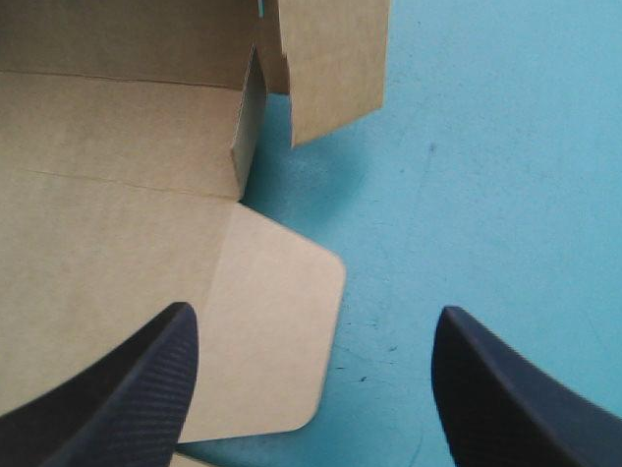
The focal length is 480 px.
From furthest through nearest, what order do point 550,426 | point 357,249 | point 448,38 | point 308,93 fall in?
point 448,38
point 357,249
point 308,93
point 550,426

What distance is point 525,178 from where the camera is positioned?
435 mm

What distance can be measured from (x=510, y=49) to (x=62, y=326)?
48.0 cm

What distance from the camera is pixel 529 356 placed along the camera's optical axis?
0.39 m

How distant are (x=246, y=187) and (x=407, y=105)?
0.17 m

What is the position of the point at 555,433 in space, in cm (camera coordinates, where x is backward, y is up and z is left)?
(-7.1, -2.8, -3.5)

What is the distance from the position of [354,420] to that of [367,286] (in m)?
0.10

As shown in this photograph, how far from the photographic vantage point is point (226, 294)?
40.2 centimetres

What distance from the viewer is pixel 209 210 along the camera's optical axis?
0.43 m

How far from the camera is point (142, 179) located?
0.44 meters

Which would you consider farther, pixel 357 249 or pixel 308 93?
pixel 357 249

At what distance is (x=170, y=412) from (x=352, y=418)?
293 millimetres

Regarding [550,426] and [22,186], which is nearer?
[550,426]

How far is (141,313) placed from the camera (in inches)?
15.65

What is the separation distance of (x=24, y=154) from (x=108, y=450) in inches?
17.64

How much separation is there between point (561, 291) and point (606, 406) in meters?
0.09

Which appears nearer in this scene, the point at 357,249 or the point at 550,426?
the point at 550,426

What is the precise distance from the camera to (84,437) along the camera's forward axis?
68 millimetres

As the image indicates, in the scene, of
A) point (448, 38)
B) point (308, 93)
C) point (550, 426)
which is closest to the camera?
point (550, 426)

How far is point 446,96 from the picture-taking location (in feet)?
1.52

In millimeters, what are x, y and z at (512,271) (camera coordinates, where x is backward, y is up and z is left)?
(-408, -32, -167)

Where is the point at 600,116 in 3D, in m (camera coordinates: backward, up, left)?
(-0.455, 0.110, -0.271)

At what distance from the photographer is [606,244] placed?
1.364ft
